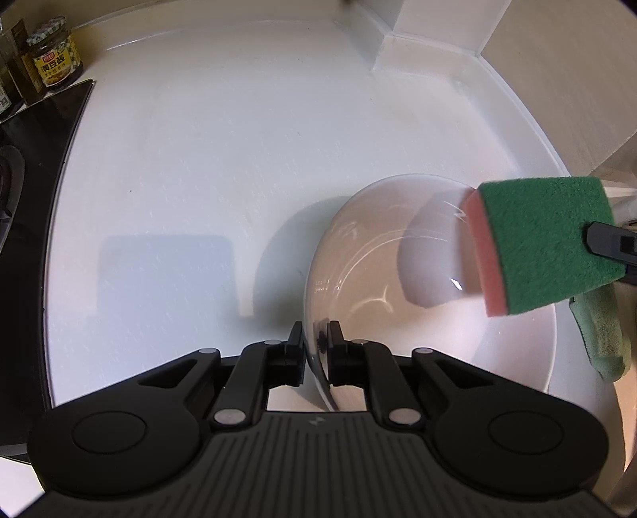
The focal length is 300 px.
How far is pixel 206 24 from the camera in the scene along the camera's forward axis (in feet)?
0.88

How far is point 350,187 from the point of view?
216 mm

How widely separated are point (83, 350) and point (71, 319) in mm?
24

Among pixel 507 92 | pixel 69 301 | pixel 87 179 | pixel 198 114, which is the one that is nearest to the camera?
pixel 69 301

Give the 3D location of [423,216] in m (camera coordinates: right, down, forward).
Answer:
(0.062, -0.026, 0.165)

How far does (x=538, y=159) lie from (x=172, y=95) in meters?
0.38

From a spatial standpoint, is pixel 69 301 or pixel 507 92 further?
pixel 507 92

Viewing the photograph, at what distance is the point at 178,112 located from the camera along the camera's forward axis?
0.21 meters

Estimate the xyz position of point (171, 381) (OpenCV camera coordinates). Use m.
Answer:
(-0.043, 0.035, 0.074)

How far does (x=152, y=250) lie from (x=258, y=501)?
0.18m

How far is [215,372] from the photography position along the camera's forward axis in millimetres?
82

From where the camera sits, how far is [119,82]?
0.718ft

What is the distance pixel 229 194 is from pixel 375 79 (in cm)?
20.6

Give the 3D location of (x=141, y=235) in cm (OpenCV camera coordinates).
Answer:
(-12.1, -1.8, 17.6)

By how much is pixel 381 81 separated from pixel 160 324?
0.997ft

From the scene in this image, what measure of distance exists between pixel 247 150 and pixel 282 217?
64 mm

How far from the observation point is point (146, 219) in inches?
7.10

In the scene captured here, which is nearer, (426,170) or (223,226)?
(223,226)

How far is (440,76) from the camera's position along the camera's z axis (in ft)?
0.94

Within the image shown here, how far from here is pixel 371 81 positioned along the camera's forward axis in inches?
10.50

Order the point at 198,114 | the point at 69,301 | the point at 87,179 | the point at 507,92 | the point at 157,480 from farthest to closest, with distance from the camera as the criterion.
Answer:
the point at 507,92
the point at 198,114
the point at 87,179
the point at 69,301
the point at 157,480

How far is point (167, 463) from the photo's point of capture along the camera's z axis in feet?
0.14

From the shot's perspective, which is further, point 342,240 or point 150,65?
point 150,65
